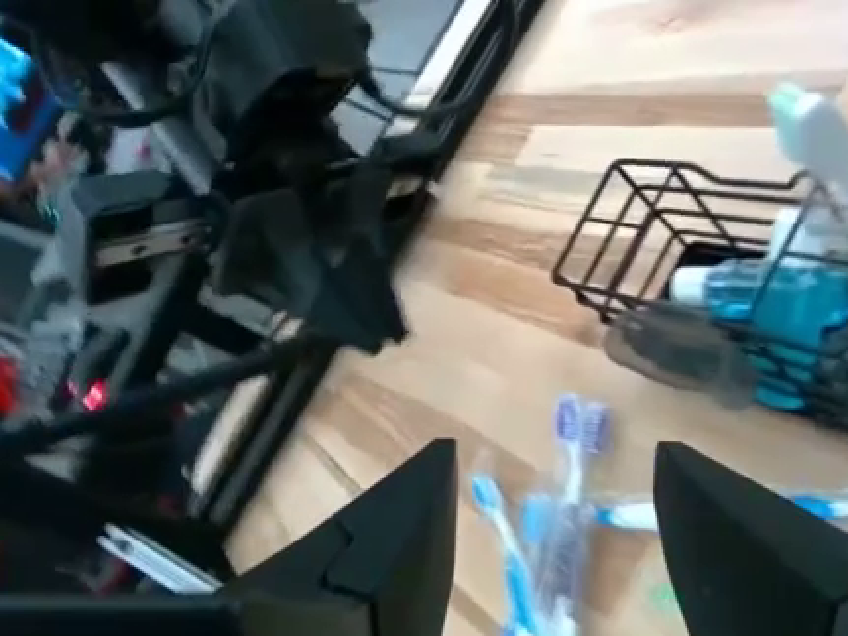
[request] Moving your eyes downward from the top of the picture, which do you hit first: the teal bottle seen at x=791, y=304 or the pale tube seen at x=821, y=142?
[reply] the pale tube
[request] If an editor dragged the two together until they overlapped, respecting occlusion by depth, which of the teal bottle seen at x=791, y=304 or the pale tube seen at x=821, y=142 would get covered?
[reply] the teal bottle
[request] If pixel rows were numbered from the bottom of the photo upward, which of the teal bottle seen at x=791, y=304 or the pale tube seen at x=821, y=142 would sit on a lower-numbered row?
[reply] the teal bottle
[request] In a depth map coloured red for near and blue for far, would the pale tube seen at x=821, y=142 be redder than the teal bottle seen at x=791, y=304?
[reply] yes
